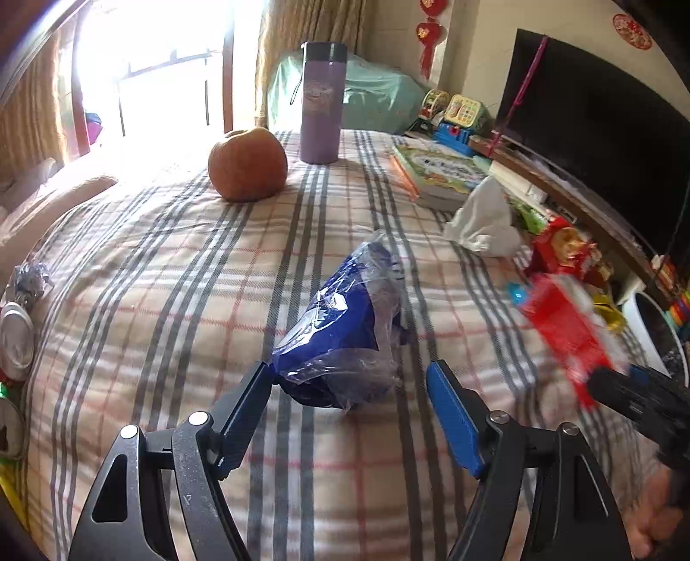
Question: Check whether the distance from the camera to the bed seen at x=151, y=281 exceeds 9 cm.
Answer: Yes.

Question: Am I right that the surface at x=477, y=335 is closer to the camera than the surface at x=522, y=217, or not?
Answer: Yes.

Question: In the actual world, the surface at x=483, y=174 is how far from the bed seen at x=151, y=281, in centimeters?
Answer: 47.7 cm.

